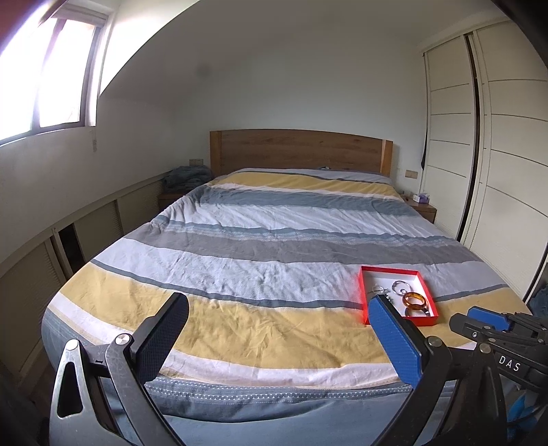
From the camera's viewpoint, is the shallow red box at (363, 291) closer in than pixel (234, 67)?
yes
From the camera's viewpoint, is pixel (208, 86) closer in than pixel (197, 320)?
no
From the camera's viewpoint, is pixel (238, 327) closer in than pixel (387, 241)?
yes
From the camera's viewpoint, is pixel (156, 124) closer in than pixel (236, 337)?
no
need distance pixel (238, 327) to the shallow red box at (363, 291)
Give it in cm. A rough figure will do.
roughly 32 centimetres
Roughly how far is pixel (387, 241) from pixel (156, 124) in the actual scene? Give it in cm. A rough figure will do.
I get 208 centimetres.
